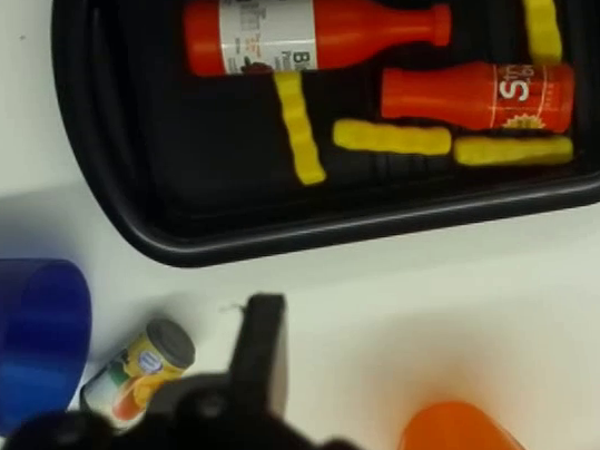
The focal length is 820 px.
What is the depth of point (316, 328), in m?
0.392
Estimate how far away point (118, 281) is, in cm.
38.5
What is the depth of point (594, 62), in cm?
35.9
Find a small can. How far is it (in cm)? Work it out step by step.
Location: (129, 375)
Edge pixels: (118, 353), (156, 391)
Size in pixels = sqrt((156 - 118)**2 + (391 - 353)**2) = 54 px
True size ~ 2.4 cm
Depth = focal length * true size / size in pixels = 820 * 2.4 / 54 = 36.4 cm
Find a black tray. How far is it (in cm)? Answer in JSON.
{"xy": [187, 138], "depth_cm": 36.8}
